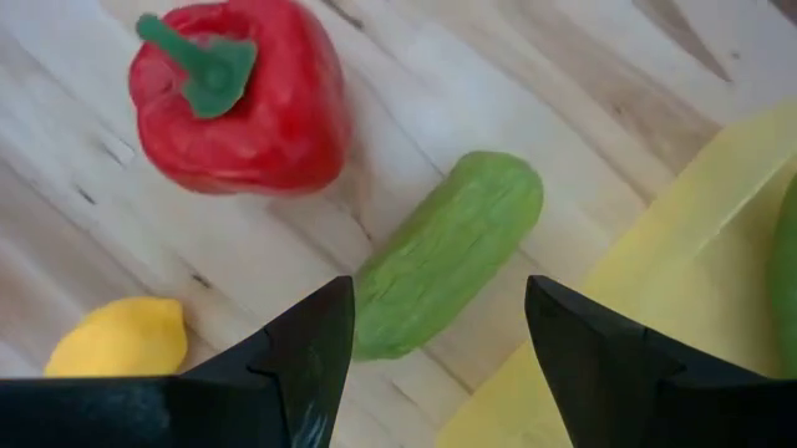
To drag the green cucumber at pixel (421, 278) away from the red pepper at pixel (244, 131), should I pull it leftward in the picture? no
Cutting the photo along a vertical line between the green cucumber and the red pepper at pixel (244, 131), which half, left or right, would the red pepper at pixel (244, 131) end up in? left
